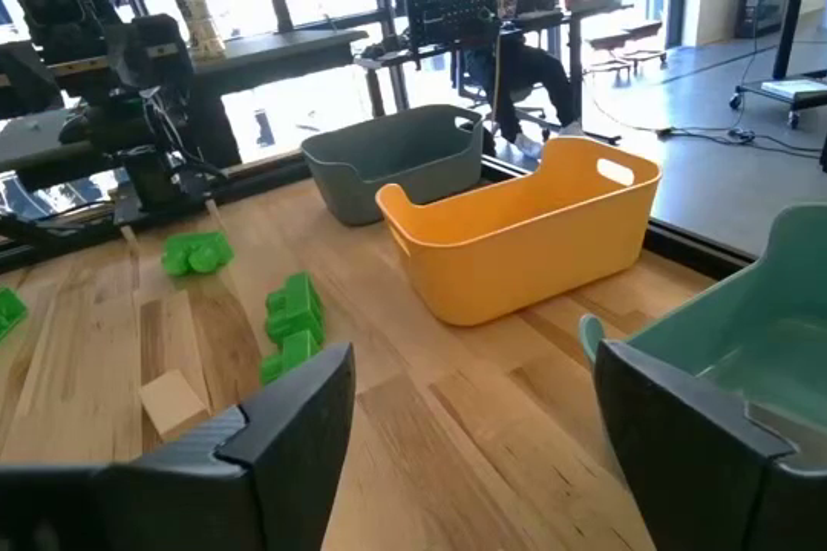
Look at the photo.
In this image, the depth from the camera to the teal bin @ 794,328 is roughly 31.0cm.
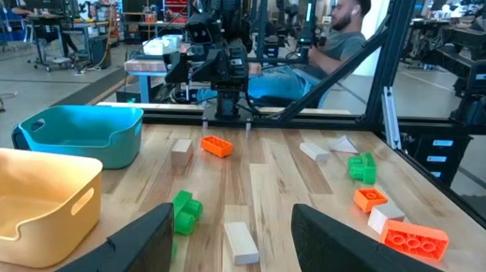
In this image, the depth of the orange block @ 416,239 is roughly 36.1cm.
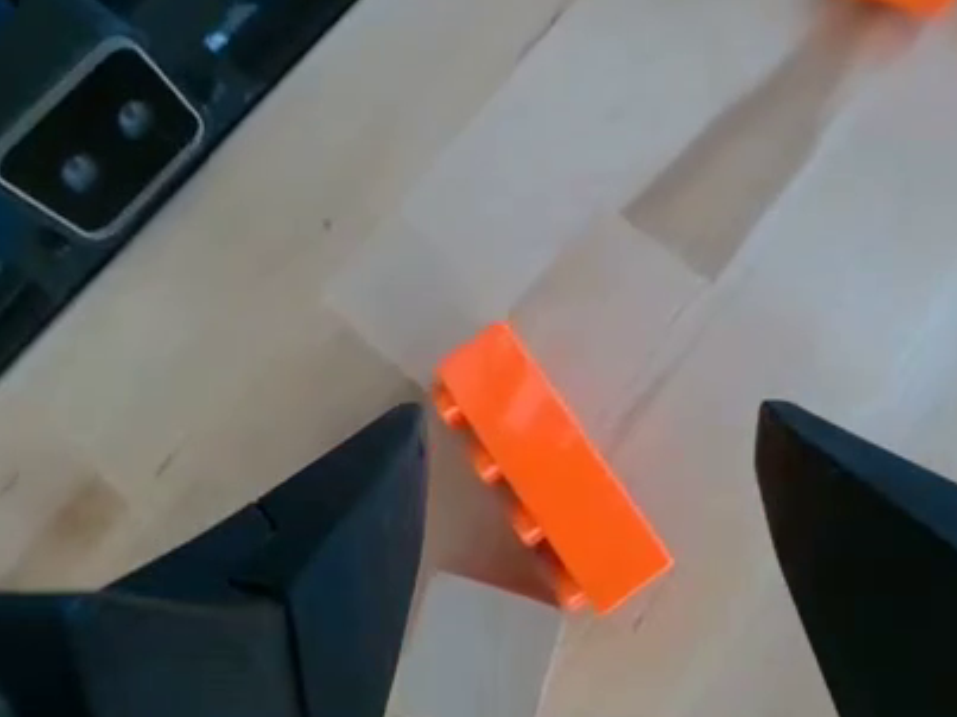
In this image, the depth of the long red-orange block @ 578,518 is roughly 16.0cm.
